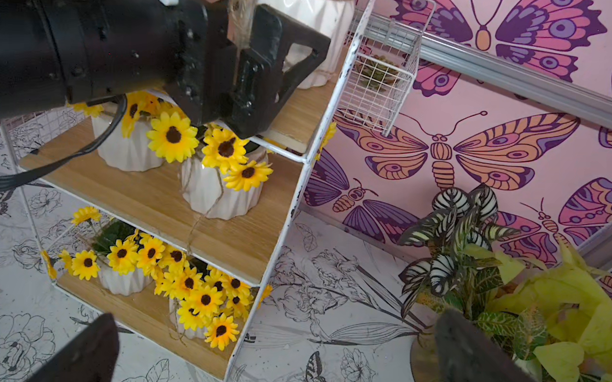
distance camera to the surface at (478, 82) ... 517 mm
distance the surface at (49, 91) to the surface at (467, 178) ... 634 mm
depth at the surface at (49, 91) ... 131 mm
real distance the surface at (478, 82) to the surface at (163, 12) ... 507 mm
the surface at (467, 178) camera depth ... 618 mm
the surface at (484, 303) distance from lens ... 448 mm
